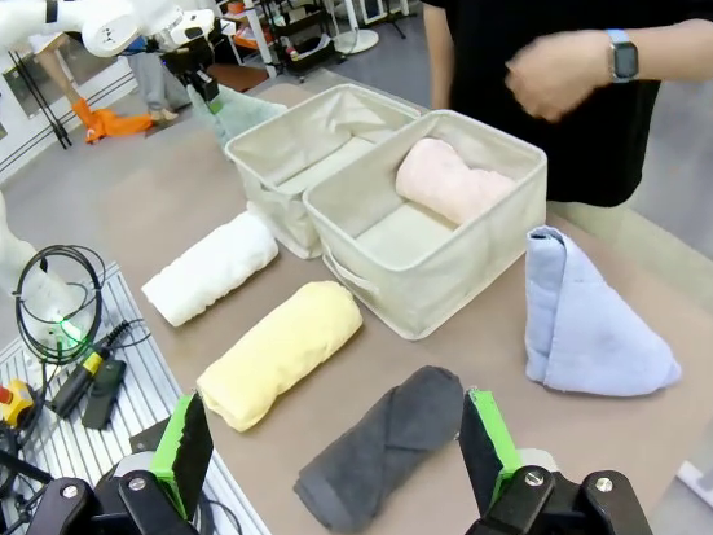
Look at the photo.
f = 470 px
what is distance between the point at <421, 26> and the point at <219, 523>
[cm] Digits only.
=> 366.5
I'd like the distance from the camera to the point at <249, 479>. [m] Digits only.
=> 0.523
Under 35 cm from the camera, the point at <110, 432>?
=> Nope.
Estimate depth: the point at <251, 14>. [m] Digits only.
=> 2.808
